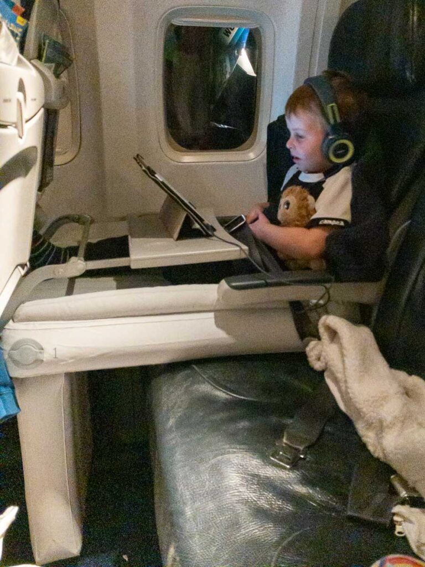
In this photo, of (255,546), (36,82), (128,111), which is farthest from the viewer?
(128,111)

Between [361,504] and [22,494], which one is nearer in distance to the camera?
[361,504]

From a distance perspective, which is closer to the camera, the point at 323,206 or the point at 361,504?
the point at 361,504

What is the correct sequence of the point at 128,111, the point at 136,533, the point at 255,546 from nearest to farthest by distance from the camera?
the point at 255,546
the point at 136,533
the point at 128,111

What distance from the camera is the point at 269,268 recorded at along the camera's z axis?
1191mm

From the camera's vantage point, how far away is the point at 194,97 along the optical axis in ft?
5.82

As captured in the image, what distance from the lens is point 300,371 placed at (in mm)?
1159

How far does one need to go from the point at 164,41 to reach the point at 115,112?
313mm

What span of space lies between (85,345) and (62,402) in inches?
6.5

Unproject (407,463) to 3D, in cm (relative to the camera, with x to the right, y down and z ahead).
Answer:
(37, 34, 83)

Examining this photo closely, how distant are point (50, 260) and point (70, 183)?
553 mm

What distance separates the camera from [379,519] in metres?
0.76

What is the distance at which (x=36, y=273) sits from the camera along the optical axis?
43.9 inches

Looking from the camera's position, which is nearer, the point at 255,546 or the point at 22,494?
the point at 255,546

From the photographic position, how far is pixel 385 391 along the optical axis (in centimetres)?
93

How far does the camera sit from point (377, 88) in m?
1.21

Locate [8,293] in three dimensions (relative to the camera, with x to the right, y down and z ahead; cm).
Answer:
(-42, 2, 90)

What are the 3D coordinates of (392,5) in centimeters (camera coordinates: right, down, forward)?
(45, -70, 110)

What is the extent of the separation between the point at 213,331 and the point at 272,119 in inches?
43.2

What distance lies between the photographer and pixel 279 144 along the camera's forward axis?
1.57 meters

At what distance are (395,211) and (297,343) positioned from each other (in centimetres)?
44

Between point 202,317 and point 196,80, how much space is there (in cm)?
109

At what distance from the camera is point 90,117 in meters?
1.69
